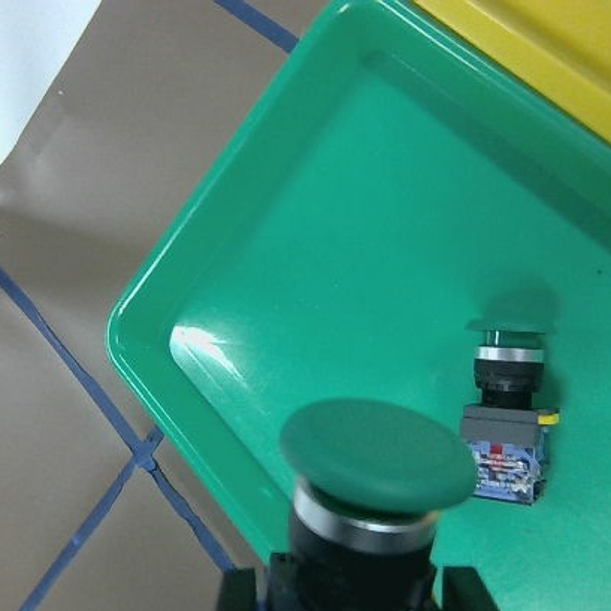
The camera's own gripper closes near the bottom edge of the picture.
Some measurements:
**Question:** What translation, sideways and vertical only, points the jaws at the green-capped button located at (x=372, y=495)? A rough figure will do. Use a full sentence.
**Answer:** For the TCP to aim directly at the green-capped button located at (x=372, y=495), the required in-plane correction is 2 millimeters right and 36 millimeters up.

